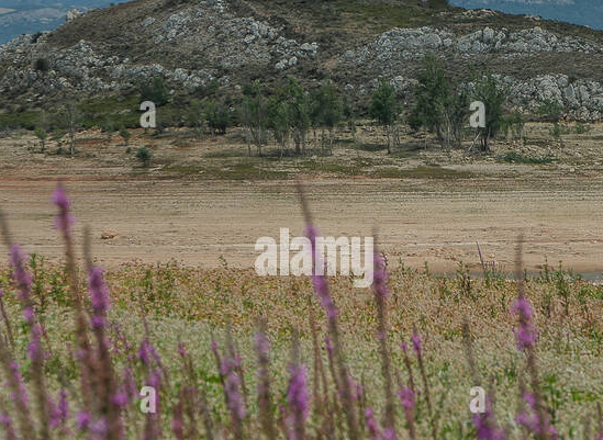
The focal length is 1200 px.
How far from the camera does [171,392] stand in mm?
11446

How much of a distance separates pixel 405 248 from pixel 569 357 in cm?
2773

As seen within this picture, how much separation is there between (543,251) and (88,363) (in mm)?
42393

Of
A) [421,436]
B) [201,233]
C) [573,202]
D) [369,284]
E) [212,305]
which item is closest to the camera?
[421,436]

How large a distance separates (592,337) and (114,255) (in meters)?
24.4

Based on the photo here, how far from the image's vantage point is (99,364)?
23.8ft

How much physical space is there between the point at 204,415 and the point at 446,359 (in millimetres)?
10631

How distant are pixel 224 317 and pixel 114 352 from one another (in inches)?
277

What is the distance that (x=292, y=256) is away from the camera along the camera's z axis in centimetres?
4337

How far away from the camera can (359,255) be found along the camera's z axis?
140 ft

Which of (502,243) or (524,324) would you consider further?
(502,243)

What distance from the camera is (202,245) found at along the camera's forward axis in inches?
1894

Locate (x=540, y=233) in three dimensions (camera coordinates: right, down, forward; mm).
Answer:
(10718, 600, 53840)

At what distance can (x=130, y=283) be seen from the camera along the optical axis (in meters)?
28.2

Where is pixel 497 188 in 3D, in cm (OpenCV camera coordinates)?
(1240, -200, 7649)

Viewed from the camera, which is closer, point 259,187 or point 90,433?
point 90,433

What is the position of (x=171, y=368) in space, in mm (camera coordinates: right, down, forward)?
(-1638, 1874, 15131)

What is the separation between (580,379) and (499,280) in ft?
48.2

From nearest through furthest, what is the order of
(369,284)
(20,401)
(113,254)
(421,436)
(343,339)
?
(20,401) < (421,436) < (343,339) < (369,284) < (113,254)

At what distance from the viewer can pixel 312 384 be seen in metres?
12.3

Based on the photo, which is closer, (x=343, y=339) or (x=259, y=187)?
(x=343, y=339)

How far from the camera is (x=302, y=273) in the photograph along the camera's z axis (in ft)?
108

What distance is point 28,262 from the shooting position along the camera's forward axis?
96.7 ft
